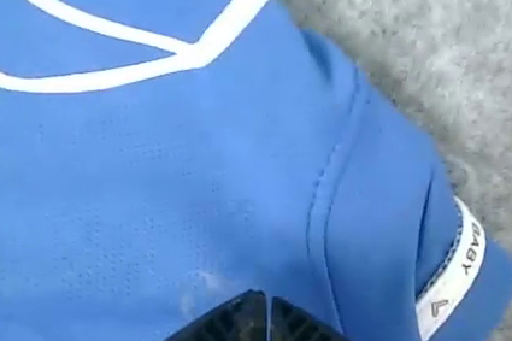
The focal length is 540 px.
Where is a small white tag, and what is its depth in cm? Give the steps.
Location: (452, 274)
Endpoints: (428, 340), (473, 216)
Apparent size = √((473 - 428)² + (340 - 216)²) = 132 px
Physical size ≈ 3.4 cm
Distance from the camera = focal length · physical size / apparent size = 540 · 3.4 / 132 = 13.9 cm
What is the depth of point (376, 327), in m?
0.137
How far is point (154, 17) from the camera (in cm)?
11.8
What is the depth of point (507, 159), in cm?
14.8
